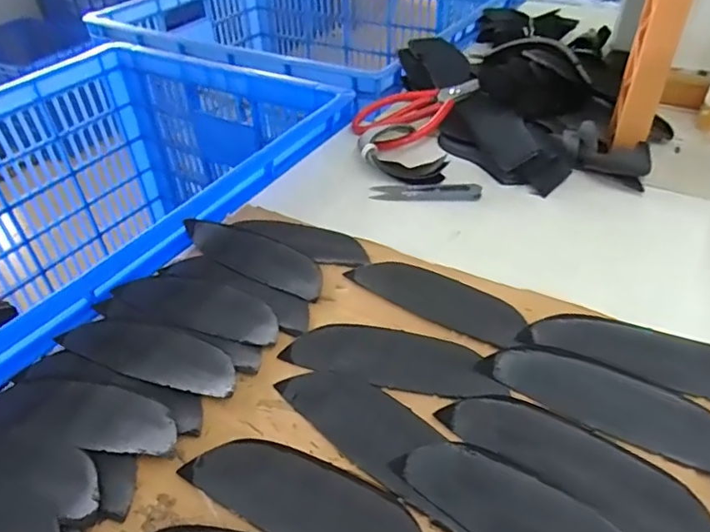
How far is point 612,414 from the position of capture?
334mm

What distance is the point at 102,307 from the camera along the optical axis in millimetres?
427

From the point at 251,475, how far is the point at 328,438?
5.0 centimetres

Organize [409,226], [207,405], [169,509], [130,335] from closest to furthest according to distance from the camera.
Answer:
1. [169,509]
2. [207,405]
3. [130,335]
4. [409,226]

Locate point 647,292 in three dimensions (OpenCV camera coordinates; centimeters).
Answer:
(21.9, 2.0, 43.1)

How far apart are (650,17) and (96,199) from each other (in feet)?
2.71

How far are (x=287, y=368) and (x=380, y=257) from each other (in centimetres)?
13.2

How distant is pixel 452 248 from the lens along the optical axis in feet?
1.55

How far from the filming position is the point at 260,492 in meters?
0.30

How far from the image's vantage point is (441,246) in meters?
0.48

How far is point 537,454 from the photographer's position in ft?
1.02

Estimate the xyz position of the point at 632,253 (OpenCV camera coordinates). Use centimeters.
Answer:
(22.4, -1.0, 46.2)

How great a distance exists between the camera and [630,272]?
448mm

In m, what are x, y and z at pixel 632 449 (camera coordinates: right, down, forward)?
(0.153, 0.102, 0.318)

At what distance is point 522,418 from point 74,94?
0.80 metres

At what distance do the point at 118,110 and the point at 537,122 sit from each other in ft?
2.21

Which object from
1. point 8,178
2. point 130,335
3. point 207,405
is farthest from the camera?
point 8,178

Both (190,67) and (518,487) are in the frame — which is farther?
(190,67)

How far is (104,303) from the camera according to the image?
1.404 feet

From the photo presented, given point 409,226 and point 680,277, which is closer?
point 680,277

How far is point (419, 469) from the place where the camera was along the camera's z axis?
1.015ft

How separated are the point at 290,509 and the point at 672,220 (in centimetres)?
39.5

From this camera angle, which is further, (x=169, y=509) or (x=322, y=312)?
(x=322, y=312)
